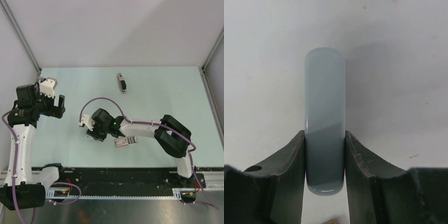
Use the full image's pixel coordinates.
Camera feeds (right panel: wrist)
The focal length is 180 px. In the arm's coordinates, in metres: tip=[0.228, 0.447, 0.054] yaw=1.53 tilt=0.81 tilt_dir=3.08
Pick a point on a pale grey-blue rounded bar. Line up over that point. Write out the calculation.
Pale grey-blue rounded bar: at (324, 88)
Spot straight below the gripper: (323, 130)
Error right in the image ≈ 0.001 m
Error up in the image ≈ 0.033 m
Image right, in the arm's axes = (cos(yaw), sin(yaw)) = (cos(1.53), sin(1.53)) = (0.041, 0.999)
Image up, in the arm's axes = (-sin(yaw), cos(yaw)) = (-0.999, 0.041)
Move = error right × image right + error up × image up = 0.001 × (0.041, 0.999) + 0.033 × (-0.999, 0.041) = (-0.033, 0.002) m
Target = tip + move = (0.228, 0.447) + (-0.033, 0.002) = (0.195, 0.449) m
Distance to move = √((-0.033)² + 0.002²) = 0.033 m
Already lined up (within 0.02 m)? 0.033 ≥ 0.02, so no
